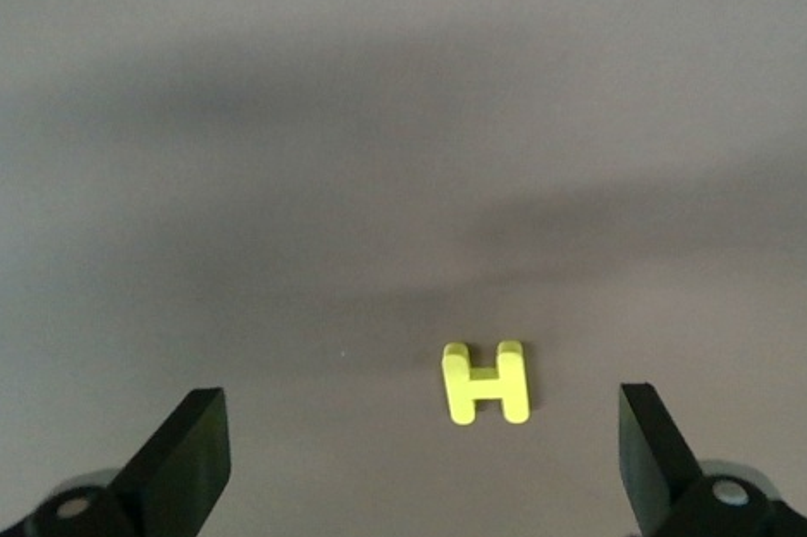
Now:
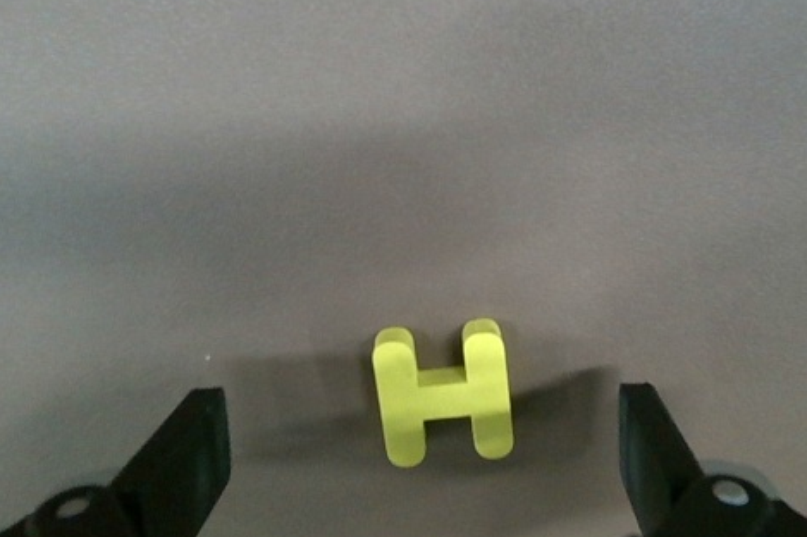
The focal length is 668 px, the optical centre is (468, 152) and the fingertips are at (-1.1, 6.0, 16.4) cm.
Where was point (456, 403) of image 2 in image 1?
[492, 389]
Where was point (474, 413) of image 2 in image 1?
[504, 397]
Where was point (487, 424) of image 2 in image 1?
[514, 404]
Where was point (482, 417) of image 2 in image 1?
[510, 400]
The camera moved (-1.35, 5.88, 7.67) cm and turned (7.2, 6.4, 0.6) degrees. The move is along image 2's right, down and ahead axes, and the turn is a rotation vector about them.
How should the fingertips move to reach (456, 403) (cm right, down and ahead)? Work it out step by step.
In image 1: (492, 389)
Lens distortion: small
Corrected for the turn = (492, 389) rotated by (-7.2, -6.4, -0.6) degrees = (420, 489)
Disparity in y = 489 - 403 = 86 px
Pixels from centre = 489 - 152 = 337 px
Depth = (focal length * move down - pixels from centre * move ahead) / disparity = (668 * 5.88 - 337 * 7.67) / 86 = (3927.84 - 2584.79) / 86 = 1343.05 / 86 = 15.6 cm
Right of the camera = (x - centre x) * depth / focal length = (456 - 468) * 15.6 / 668 = -0.3 cm
Down from the camera = (y - centre y) * depth / focal length = (403 - 152) * 15.6 / 668 = 5.9 cm
Offset = (right, down, depth) - fingertips = (-0.3, 5.9, 15.6) - (-1.1, 6.0, 16.4) = (0.8, -0.1, -0.8) cm
Between the fingers? yes
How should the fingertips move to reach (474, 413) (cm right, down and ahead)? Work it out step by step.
In image 1: (504, 397)
Lens distortion: small
Corrected for the turn = (504, 397) rotated by (-7.2, -6.4, -0.6) degrees = (432, 497)
Disparity in y = 497 - 413 = 84 px
Pixels from centre = 497 - 152 = 345 px
Depth = (focal length * move down - pixels from centre * move ahead) / disparity = (668 * 5.88 - 345 * 7.67) / 84 = (3927.84 - 2646.15) / 84 = 1281.69 / 84 = 15.3 cm
Right of the camera = (x - centre x) * depth / focal length = (474 - 468) * 15.3 / 668 = 0.1 cm
Down from the camera = (y - centre y) * depth / focal length = (413 - 152) * 15.3 / 668 = 6.0 cm
Offset = (right, down, depth) - fingertips = (0.1, 6.0, 15.3) - (-1.1, 6.0, 16.4) = (1.2, 0.0, -1.1) cm
Between the fingers? yes
